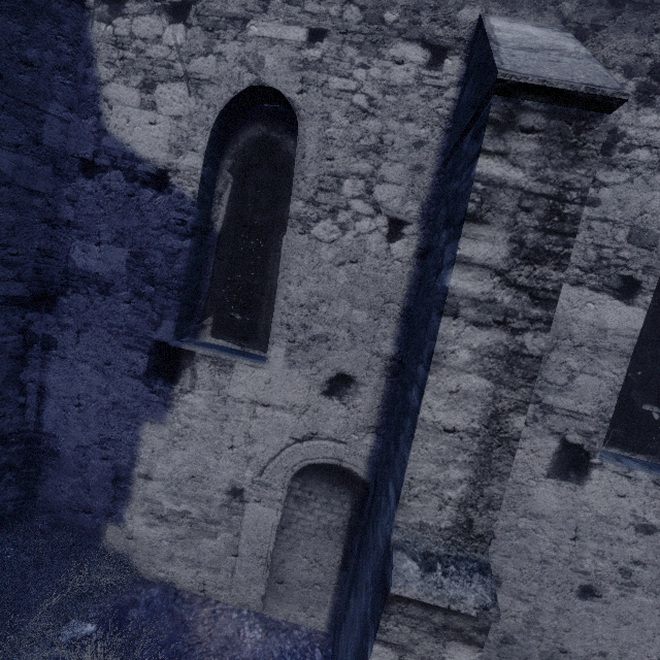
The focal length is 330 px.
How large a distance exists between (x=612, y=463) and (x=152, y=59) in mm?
5867

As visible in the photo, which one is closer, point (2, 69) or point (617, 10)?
point (617, 10)

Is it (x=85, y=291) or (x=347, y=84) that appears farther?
(x=85, y=291)

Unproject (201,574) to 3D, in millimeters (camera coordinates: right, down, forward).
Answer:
(-1454, 2775, 3738)

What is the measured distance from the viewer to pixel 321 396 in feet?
11.0

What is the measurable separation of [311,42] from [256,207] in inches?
60.6

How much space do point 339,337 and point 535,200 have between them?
1940mm

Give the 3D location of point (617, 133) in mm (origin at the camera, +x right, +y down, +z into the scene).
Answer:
(2470, -1689, 2838)

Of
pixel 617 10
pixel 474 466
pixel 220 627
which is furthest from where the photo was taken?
pixel 220 627

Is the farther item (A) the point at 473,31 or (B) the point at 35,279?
(B) the point at 35,279

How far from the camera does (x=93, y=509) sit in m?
3.78

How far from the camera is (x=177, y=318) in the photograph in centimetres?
343

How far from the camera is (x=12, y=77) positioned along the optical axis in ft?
9.75

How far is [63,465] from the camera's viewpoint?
3.76 metres

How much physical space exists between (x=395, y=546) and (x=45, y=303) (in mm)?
4108

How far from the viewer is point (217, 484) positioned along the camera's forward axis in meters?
3.59

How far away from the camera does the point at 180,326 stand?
11.6ft

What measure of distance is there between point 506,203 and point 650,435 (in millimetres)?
3361

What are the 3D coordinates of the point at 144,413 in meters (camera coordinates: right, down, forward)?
(-2.01, 0.90, 3.58)

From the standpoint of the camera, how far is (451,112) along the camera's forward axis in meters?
2.95

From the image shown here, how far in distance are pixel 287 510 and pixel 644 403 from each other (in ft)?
12.8

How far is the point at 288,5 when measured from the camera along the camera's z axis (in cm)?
298

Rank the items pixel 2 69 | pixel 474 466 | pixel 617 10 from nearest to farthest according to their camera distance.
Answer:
pixel 474 466 < pixel 617 10 < pixel 2 69
